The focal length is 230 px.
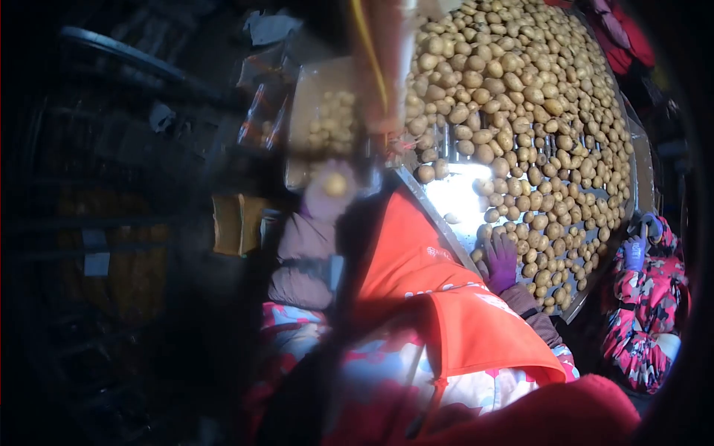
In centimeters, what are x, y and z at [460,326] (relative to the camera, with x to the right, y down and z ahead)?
(10.5, 9.7, 18.7)

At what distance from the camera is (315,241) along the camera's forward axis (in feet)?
1.38

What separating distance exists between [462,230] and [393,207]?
0.19m

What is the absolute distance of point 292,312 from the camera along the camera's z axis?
13.91 inches

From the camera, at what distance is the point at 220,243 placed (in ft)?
2.85

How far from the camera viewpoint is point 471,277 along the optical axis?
0.42 metres

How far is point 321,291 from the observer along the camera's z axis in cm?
39.5

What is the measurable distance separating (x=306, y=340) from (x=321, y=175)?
1.040ft

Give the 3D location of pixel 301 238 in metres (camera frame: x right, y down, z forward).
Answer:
(-0.091, 0.023, 0.411)

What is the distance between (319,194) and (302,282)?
0.18 metres

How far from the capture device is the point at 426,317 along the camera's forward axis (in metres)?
0.21

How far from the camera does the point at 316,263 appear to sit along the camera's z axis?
41.6cm

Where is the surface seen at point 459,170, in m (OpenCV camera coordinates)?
(0.282, -0.146, 0.540)

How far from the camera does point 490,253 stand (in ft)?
1.56

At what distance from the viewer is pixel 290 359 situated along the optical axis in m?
0.22
